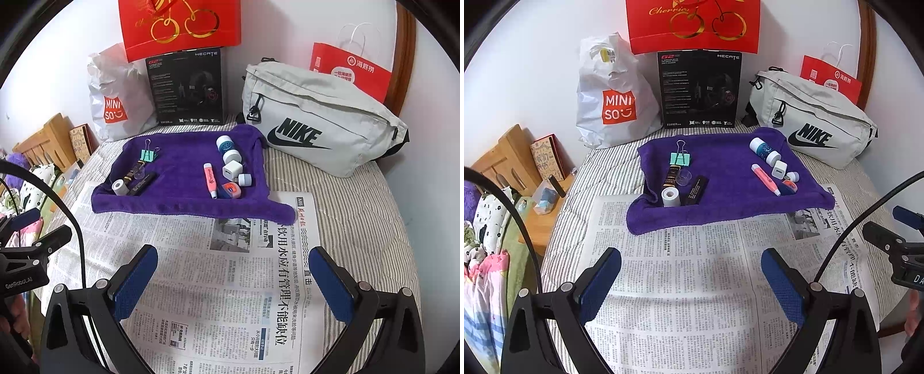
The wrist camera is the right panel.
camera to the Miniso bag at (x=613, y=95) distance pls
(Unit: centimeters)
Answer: Depth: 32.5 cm.
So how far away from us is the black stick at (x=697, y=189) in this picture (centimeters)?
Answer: About 31.7 cm from the camera.
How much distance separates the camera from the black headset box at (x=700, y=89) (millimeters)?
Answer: Depth: 396 mm.
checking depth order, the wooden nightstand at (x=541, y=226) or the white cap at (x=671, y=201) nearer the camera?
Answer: The white cap, by the look of it.
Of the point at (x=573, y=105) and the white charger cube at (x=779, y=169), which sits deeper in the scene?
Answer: It would be the point at (x=573, y=105).
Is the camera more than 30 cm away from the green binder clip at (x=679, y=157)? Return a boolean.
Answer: True
